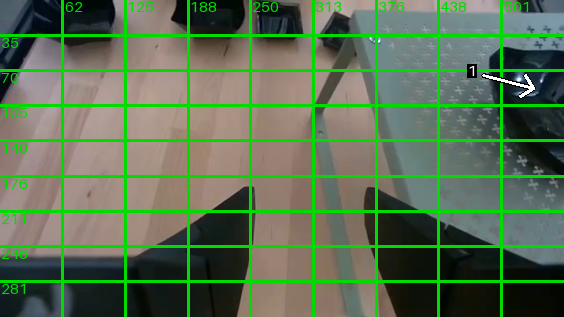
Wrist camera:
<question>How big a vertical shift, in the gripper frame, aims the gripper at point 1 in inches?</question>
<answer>up 1.3</answer>
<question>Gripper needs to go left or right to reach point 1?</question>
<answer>right</answer>
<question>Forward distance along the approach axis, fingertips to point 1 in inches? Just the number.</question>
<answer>3.6</answer>
